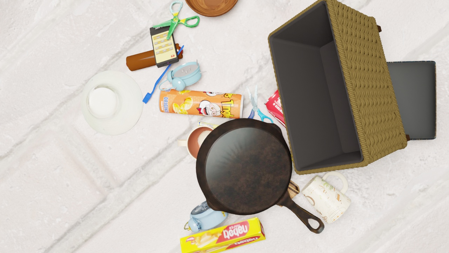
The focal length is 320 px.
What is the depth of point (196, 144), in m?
0.762
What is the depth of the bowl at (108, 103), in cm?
84.8
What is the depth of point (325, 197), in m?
0.760
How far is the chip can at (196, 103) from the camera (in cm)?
82.3
